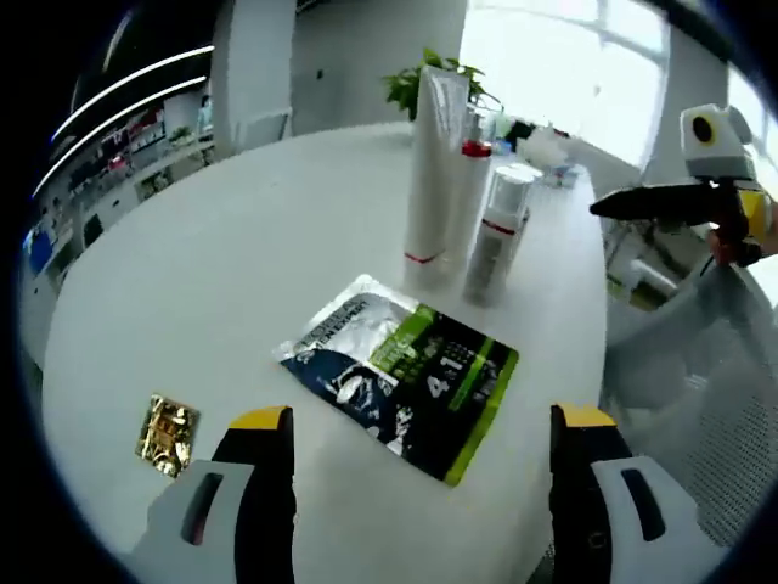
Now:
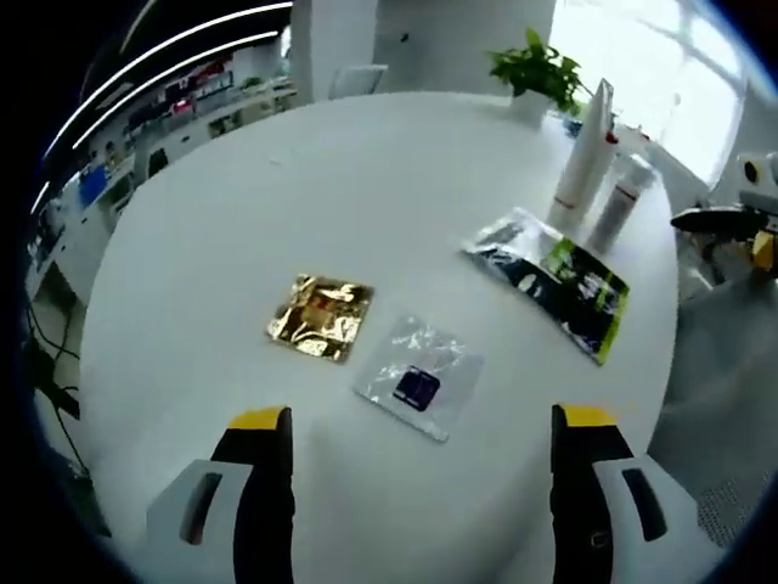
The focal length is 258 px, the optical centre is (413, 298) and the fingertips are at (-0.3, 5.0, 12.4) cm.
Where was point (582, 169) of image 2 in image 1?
[427, 206]
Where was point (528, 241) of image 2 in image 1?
[361, 327]
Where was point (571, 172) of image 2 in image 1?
[414, 215]
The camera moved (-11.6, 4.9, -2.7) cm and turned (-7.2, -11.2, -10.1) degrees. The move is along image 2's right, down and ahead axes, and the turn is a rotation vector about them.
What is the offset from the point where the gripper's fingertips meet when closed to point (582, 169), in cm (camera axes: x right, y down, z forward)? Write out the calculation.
Same point in image 1: (427, 206)
Lens distortion: too large to triangulate
Depth: about 20.1 cm
Right of the camera: about 17.6 cm
Down from the camera: about -13.5 cm
Offset = (right, down, depth) - fingertips = (17.6, -13.5, 20.1) - (-0.3, 5.0, 12.4) = (17.9, -18.5, 7.7) cm
Would the fingertips close on that exact spot? no
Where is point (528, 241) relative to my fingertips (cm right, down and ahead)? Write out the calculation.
Same point in image 1: (361, 327)
Lens distortion: too large to triangulate
Depth: about 23.6 cm
Right of the camera: about 11.4 cm
Down from the camera: about -5.7 cm
Offset = (right, down, depth) - fingertips = (11.4, -5.7, 23.6) - (-0.3, 5.0, 12.4) = (11.7, -10.7, 11.2) cm
Would the fingertips close on that exact spot? no
